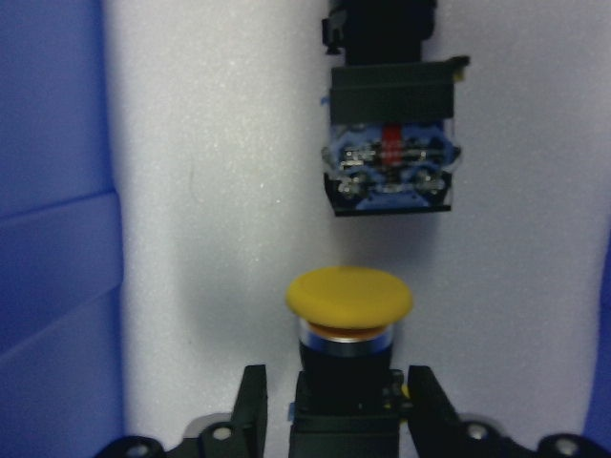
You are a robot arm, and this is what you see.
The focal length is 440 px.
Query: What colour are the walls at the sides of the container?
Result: The walls are blue.
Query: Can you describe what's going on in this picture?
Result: A gripper with dark fingers is over a blue container with a pale, speckled lining. Between its fingers is a black part with a mushroom-shaped yellow cap, and another black part with a clear section showing metal and blue and red pieces lies further up. The view is slightly blurry.
Query: Find the distance between the white foam @ (211, 191) and the camera.
Result: about 15.1cm
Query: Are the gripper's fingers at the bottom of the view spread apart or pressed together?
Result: Spread apart
